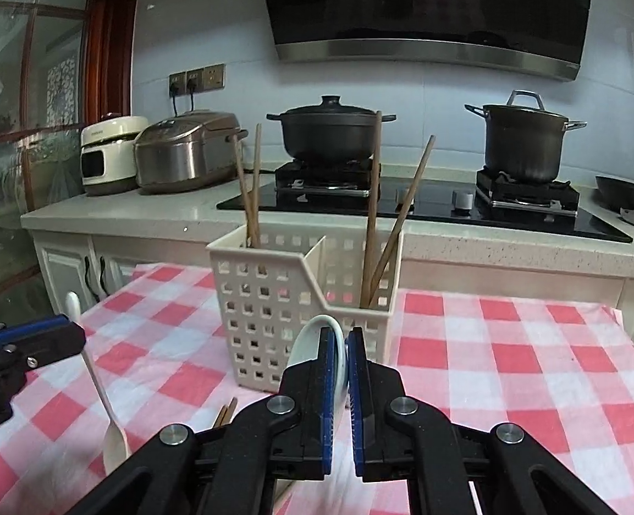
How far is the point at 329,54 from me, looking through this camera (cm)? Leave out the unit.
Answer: 87.7
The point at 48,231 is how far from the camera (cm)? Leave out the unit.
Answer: 76.7
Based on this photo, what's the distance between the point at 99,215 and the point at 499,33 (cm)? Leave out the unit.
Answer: 111.1
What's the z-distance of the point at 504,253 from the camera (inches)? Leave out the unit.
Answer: 17.2
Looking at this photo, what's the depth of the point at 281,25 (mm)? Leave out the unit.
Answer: 814
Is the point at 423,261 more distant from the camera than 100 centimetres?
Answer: no
